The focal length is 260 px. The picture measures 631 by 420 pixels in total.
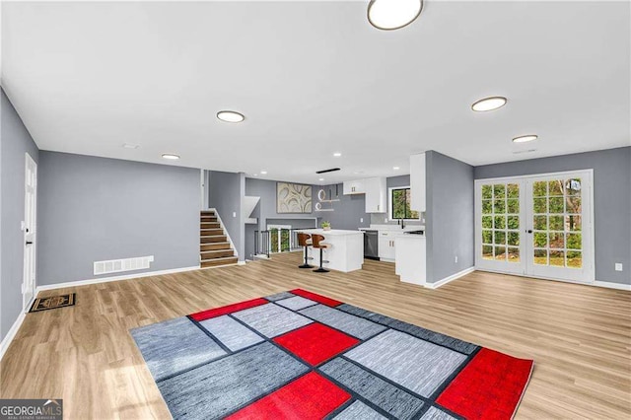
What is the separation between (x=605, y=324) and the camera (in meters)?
3.07

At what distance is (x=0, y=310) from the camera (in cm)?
240

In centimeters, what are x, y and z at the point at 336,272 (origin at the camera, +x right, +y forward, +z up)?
(48, 591, -142)

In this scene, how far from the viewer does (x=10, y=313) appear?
2721 mm

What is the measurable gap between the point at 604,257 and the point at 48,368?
781 cm

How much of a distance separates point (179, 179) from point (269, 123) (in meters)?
3.89

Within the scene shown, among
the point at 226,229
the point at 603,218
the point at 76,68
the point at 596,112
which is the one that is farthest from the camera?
the point at 226,229

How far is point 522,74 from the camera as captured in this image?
2.08 meters

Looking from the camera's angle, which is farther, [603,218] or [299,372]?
[603,218]

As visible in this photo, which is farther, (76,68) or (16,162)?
(16,162)

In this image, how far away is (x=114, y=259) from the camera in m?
5.21

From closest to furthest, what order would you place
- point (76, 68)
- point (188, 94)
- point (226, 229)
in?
point (76, 68), point (188, 94), point (226, 229)

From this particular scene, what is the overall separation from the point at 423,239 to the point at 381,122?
8.28 feet

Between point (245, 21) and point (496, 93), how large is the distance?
2269mm

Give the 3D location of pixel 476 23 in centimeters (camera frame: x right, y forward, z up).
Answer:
(93, 151, 108)

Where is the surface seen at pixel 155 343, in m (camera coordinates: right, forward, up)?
(-1.60, 2.61, -1.34)

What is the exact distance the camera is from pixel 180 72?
204 cm

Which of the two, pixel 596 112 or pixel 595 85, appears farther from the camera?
pixel 596 112

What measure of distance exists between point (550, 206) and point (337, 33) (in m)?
5.91

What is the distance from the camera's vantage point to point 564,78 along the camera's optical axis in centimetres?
214

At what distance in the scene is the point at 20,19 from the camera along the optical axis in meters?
1.46

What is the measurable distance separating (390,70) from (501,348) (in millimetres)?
2747

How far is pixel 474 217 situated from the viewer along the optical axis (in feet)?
20.0
